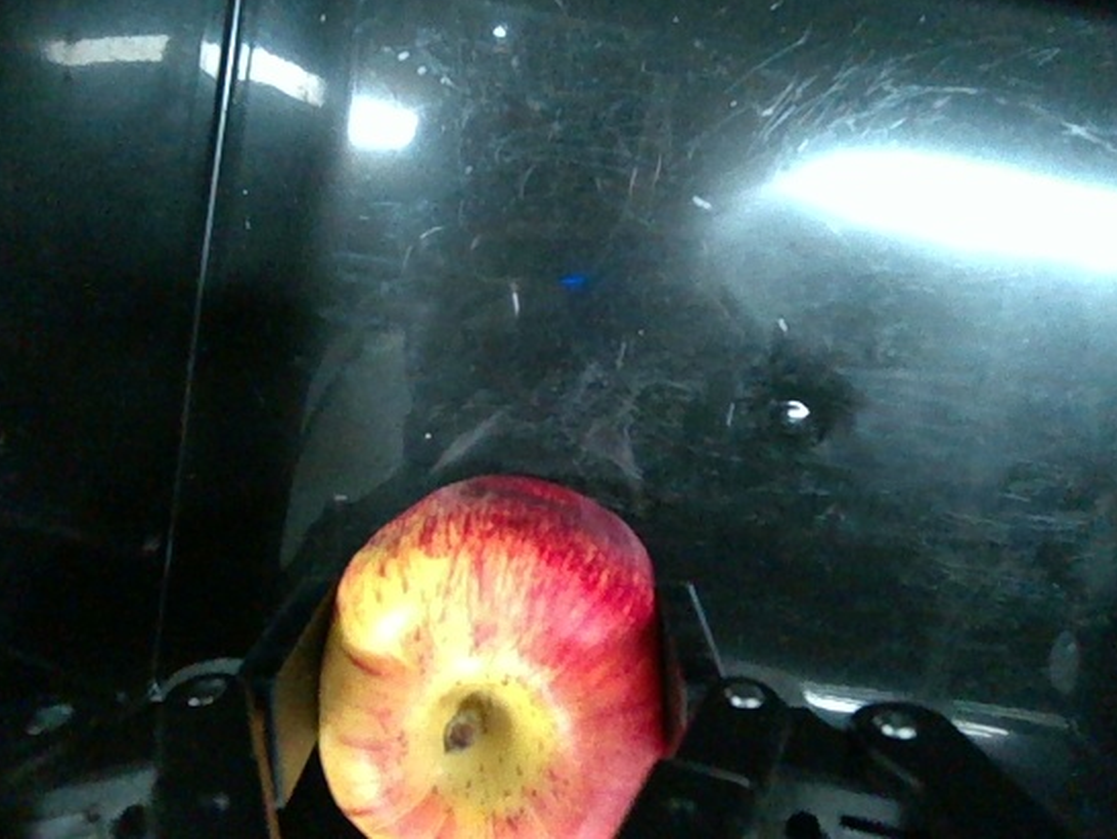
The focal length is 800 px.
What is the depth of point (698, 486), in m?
0.19
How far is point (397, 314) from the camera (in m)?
0.20
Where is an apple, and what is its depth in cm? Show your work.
Pixel: (492, 694)
Edges: (324, 657), (659, 657)
Size in the image = 659 - 324 = 335 px
Real size ≈ 5.9 cm
Depth = focal length * real size / size in the image = 800 * 5.9 / 335 = 14.1 cm
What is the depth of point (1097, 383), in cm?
18.3
